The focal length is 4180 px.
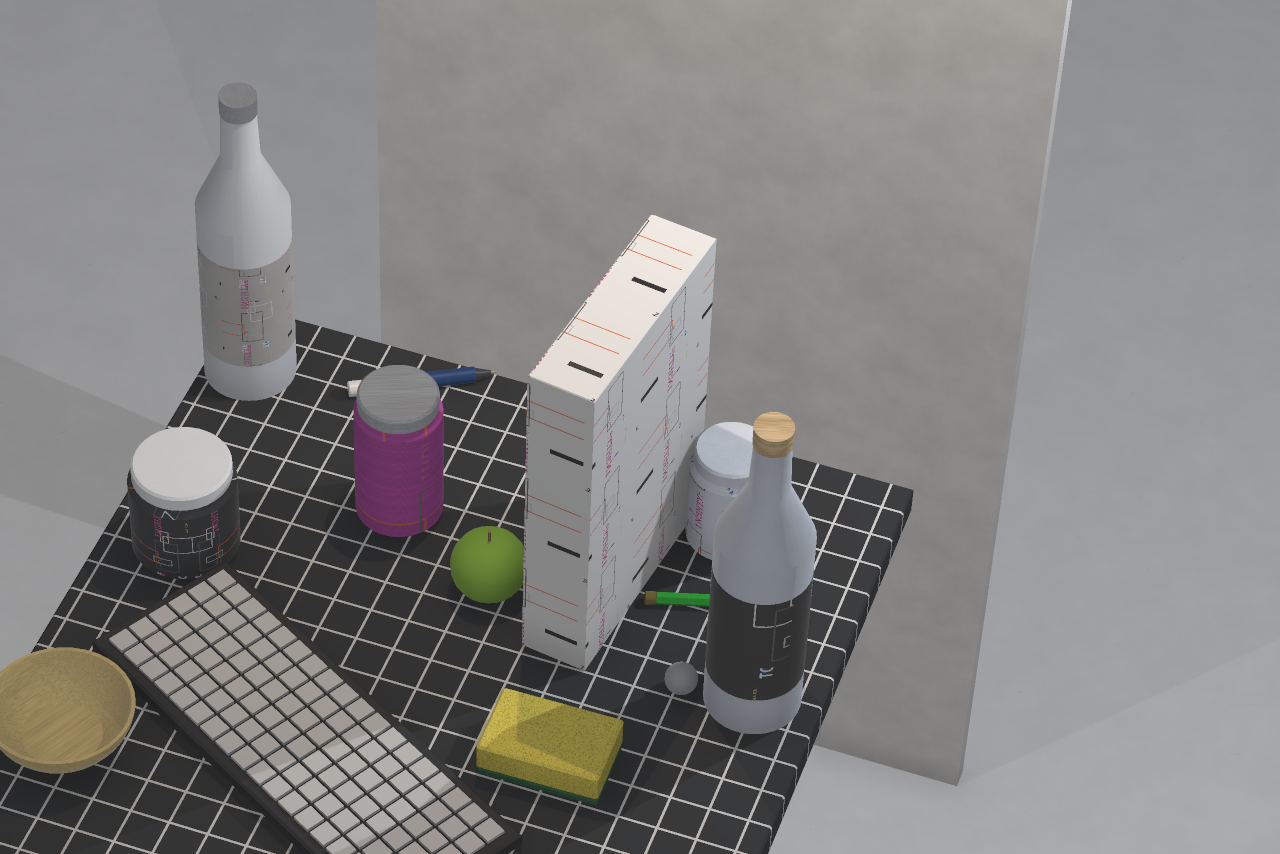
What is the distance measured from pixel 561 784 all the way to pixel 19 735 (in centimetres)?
41.3

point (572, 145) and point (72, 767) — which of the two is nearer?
point (72, 767)

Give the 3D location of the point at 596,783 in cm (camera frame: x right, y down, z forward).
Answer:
(-3.3, 26.7, 312.7)

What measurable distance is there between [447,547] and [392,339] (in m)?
0.688

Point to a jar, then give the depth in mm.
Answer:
(183, 503), 3223 mm

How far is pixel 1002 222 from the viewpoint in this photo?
3.611m

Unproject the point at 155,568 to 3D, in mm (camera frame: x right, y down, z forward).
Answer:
(-380, 111, 3280)

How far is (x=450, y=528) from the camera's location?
3.336 m

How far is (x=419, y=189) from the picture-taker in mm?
3827

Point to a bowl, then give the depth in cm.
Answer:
(63, 709), 318.8 cm

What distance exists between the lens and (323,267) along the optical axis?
15.206ft

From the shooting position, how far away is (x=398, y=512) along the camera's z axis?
329.8 centimetres

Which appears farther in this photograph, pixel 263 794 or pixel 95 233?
pixel 95 233

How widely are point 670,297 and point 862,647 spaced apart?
102.9cm

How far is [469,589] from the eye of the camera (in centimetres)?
325.3

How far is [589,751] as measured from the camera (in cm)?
314.2

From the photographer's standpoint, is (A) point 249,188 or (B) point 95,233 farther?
(B) point 95,233

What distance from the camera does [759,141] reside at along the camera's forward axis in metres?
3.642

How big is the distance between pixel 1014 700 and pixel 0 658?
1.027 m
